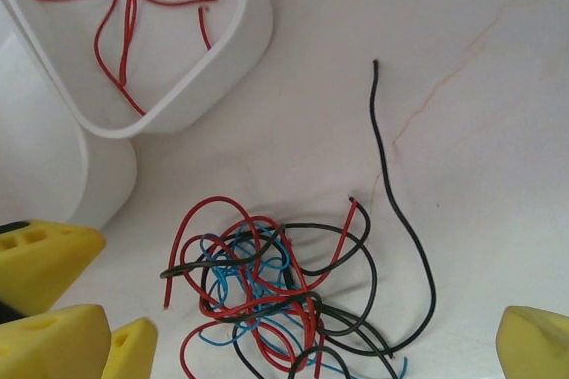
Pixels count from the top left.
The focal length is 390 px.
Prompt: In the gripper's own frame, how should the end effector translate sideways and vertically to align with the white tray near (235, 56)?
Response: Left: 4 centimeters and up: 3 centimeters

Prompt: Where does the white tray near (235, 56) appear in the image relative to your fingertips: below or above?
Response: Above

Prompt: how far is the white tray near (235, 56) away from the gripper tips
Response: About 20 centimeters

